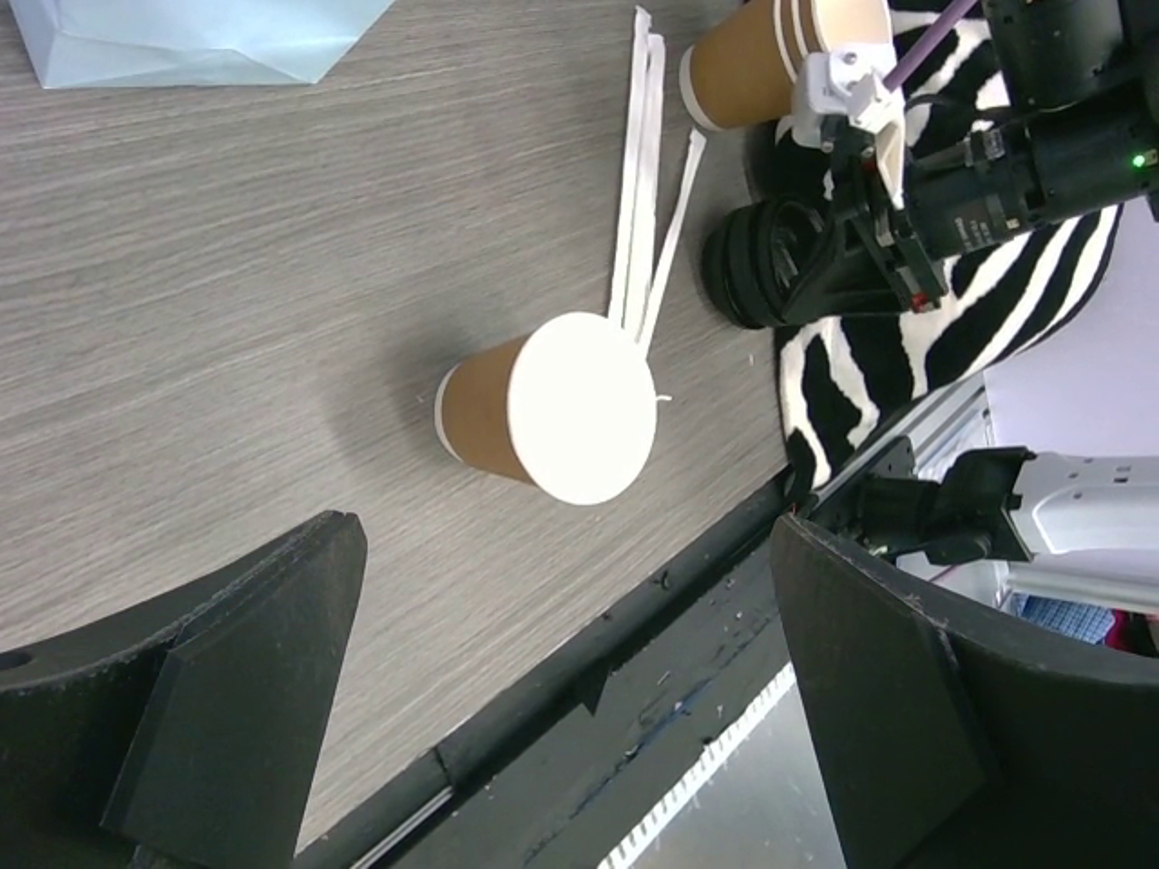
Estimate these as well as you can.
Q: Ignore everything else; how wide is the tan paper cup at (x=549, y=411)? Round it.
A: 10 cm.
